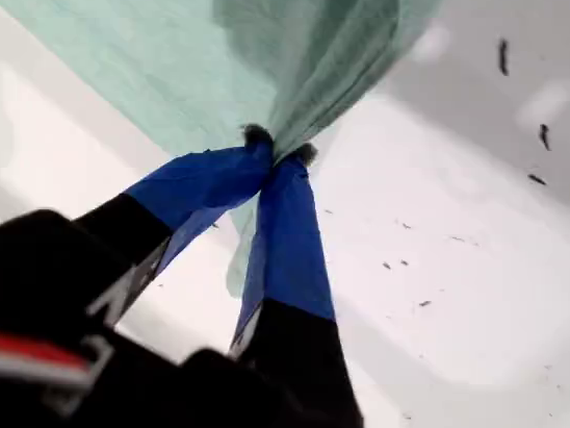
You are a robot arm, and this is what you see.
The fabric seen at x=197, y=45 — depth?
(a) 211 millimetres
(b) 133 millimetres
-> a
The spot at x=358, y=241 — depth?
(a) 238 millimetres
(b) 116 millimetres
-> a
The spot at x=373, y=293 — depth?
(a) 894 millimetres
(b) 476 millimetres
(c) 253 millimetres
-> c
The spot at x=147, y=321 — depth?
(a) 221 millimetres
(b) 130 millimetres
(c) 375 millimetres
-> c
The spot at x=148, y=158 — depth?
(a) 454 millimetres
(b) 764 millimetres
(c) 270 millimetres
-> c
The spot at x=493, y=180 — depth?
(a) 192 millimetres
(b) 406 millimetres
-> a
